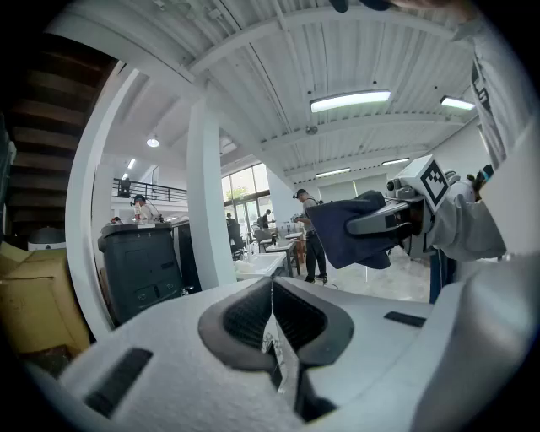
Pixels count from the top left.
- camera to pixel 247,156 distance pls
- 5.13 m
- camera to the cloth at 349,233 distance pls
- 0.19 m
- camera to pixel 245,217 distance pls
- 5.16 m
- camera to pixel 258,197 distance pls
- 5.30 m
- camera to pixel 168,289 distance pls
- 0.70 m
- camera to pixel 212,135 distance pls
- 1.00 m
- Distance of pixel 315,109 from camera < 2.6 m?
- yes
